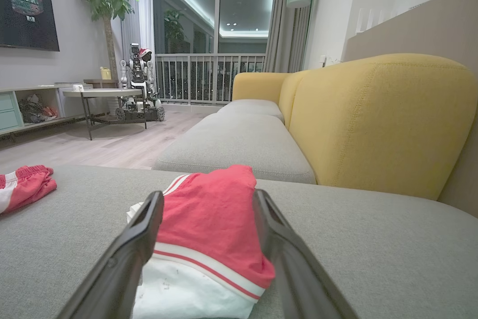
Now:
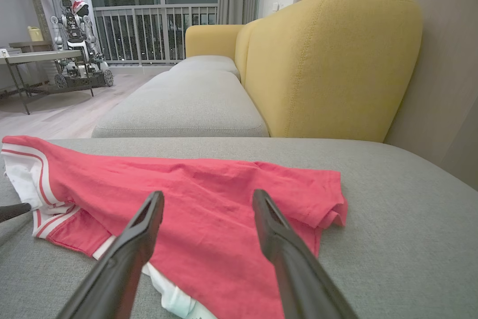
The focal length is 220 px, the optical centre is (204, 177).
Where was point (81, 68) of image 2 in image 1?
[139, 104]
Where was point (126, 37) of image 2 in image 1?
[179, 80]
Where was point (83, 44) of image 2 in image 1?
[144, 84]
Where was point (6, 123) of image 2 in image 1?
[72, 145]
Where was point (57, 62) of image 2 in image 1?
[120, 98]
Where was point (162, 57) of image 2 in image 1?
[209, 98]
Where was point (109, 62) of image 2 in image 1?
[162, 100]
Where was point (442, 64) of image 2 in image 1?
out of view
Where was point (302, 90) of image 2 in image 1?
[353, 143]
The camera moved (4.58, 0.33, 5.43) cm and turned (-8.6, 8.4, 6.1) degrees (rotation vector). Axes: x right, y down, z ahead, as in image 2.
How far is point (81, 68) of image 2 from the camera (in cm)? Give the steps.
Match in image 1: (139, 104)
Lens distortion: small
Without the rotation = (139, 104) rotated by (8.6, -8.4, -6.1) degrees = (86, 69)
Parallax in x = 86 - 81 = 5 px, too small to triangulate
Depth ~ 273.5 cm
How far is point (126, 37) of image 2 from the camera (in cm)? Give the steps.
Match in image 1: (179, 80)
Lens distortion: small
Without the rotation = (179, 80) rotated by (8.6, -8.4, -6.1) degrees = (128, 39)
Parallax in x = 128 - 126 = 2 px, too small to triangulate
Depth ~ 370.2 cm
